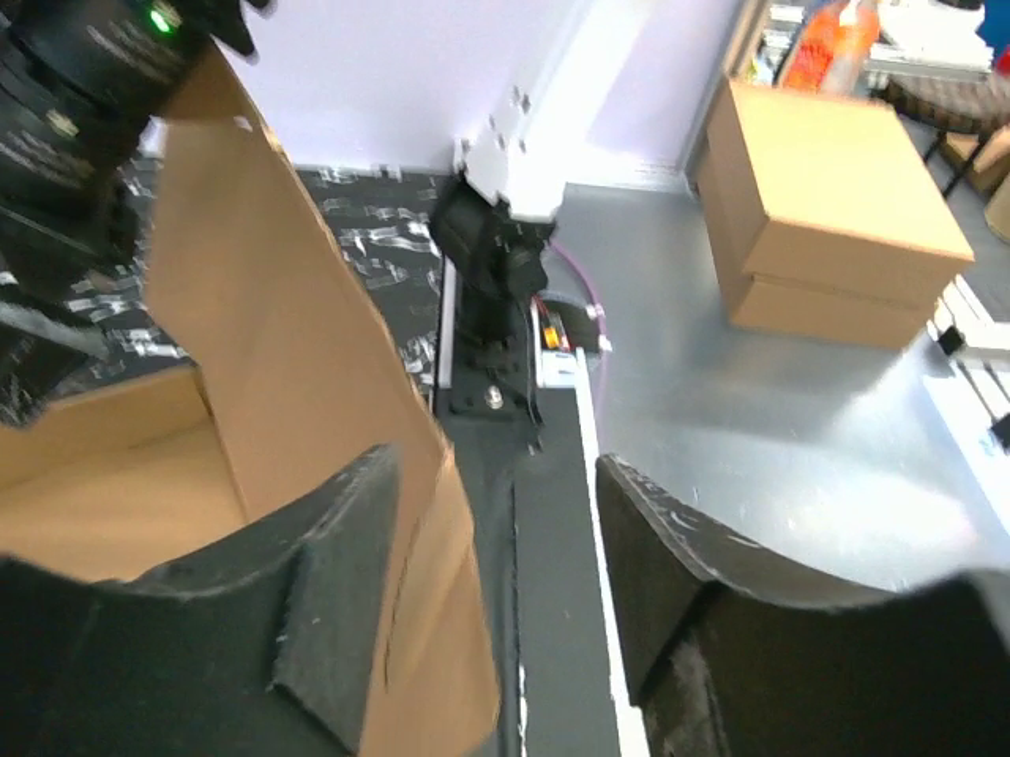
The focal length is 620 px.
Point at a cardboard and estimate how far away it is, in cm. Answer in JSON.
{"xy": [832, 201], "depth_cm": 53.9}
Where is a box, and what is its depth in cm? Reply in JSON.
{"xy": [134, 473], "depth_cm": 43.1}
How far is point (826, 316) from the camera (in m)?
0.585
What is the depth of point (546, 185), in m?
0.420
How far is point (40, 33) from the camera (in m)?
0.212
